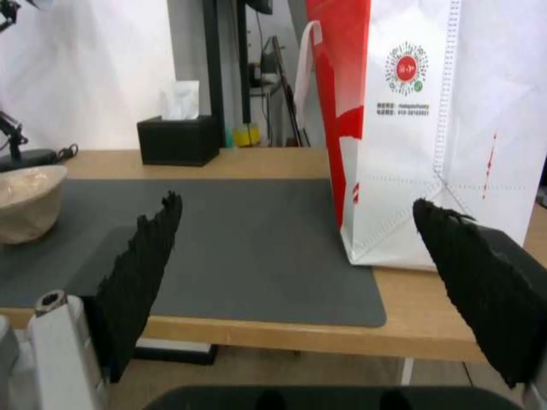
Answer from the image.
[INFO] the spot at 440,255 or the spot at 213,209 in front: the spot at 440,255
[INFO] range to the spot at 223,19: 120.9 cm
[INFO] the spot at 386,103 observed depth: 33.2 cm
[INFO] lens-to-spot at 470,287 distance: 9.3 cm
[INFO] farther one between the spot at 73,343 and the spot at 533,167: the spot at 533,167
